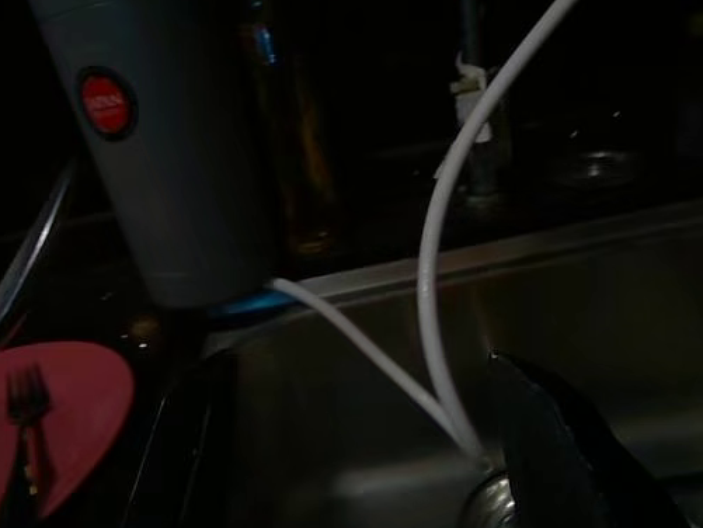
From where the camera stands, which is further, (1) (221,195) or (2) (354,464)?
(2) (354,464)

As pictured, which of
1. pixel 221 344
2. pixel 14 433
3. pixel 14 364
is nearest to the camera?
pixel 14 433

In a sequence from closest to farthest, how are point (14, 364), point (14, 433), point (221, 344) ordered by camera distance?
point (14, 433)
point (14, 364)
point (221, 344)

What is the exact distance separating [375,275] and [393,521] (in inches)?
8.14

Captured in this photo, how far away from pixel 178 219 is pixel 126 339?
0.096 meters

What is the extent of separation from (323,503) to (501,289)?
0.773 ft

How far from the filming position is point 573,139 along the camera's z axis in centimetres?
53.7

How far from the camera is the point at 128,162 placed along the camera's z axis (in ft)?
1.224

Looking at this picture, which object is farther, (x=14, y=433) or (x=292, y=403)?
(x=292, y=403)

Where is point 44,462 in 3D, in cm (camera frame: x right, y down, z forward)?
(-15.6, 10.0, 27.0)

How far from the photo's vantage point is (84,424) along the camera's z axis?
293mm

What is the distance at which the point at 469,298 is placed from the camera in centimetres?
45.6

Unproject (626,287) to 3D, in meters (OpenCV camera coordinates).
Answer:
(0.219, 0.019, 0.458)

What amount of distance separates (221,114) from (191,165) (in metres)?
0.041

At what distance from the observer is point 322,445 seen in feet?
1.543

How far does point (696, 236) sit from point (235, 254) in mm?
356

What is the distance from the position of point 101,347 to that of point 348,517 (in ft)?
0.854

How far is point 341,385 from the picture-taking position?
46.2cm

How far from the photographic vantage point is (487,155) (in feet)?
1.545

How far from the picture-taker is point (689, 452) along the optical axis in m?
0.474

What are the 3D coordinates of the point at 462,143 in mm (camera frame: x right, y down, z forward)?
(68, -74, 353)

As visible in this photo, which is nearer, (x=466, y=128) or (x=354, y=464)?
(x=466, y=128)

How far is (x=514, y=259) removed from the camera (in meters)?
0.460
